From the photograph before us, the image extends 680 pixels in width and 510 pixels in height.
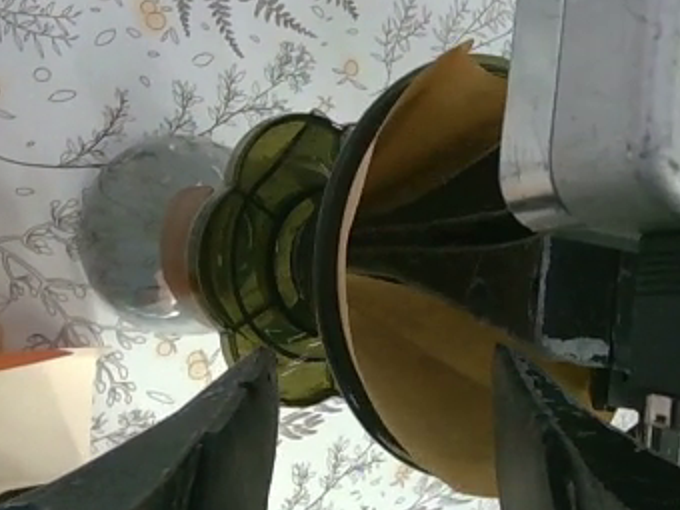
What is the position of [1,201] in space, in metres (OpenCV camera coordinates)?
(-0.137, -0.022, 0.326)

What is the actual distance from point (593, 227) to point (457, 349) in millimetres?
114

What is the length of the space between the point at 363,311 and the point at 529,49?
0.125 m

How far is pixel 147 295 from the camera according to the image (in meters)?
0.363

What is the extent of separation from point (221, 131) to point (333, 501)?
0.207 m

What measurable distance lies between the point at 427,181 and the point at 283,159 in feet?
0.189

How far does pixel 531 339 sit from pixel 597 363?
16mm

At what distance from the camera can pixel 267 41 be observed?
387mm

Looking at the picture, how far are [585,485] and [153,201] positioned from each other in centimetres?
30.5

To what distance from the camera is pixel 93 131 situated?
0.344m

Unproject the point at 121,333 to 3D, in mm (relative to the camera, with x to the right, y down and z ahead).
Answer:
(-98, 35, 357)

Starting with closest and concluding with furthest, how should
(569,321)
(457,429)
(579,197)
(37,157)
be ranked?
(579,197)
(569,321)
(457,429)
(37,157)

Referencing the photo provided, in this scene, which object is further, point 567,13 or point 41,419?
point 41,419

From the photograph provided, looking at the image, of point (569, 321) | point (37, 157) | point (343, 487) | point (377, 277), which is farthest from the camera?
point (343, 487)

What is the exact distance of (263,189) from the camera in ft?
0.760

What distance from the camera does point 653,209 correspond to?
0.071 meters

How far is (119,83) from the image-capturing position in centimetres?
34.9

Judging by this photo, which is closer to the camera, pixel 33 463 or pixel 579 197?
pixel 579 197

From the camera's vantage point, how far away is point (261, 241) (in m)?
0.226

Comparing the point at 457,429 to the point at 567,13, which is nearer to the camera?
the point at 567,13

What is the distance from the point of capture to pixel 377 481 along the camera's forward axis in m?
0.444

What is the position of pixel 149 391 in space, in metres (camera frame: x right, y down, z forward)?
(-0.087, 0.063, 0.366)

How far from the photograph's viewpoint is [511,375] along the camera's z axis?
0.414ft
